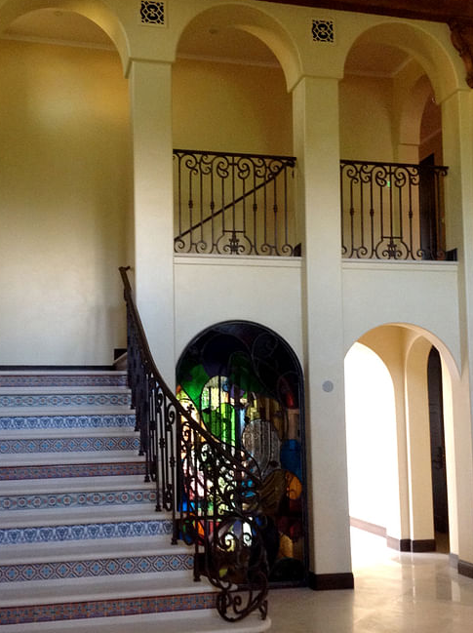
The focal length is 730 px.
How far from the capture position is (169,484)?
218 inches

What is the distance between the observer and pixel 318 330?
733 cm

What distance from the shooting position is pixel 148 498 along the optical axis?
17.8 feet

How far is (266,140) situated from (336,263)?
2.79 metres

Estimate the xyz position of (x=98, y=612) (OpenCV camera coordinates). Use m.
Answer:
(-0.85, 1.84, 4.44)

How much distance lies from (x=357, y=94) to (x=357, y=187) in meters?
1.31

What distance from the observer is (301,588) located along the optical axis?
22.9 feet

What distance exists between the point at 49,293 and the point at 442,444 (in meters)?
6.37

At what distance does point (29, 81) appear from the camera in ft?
29.0

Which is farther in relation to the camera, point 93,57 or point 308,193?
point 93,57

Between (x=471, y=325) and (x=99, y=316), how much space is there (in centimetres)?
427

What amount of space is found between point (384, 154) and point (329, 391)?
12.6ft

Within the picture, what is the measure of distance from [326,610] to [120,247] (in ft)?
16.1

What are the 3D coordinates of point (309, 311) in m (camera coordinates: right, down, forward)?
(0.73, -0.05, 7.31)

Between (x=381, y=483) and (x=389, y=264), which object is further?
(x=381, y=483)

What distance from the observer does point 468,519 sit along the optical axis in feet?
24.8

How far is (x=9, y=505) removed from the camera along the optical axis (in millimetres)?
5177

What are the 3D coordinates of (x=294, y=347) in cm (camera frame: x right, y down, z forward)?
(58, 32, 735)

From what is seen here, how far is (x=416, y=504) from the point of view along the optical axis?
28.9ft

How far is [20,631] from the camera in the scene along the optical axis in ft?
13.9

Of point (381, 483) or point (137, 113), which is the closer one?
point (137, 113)
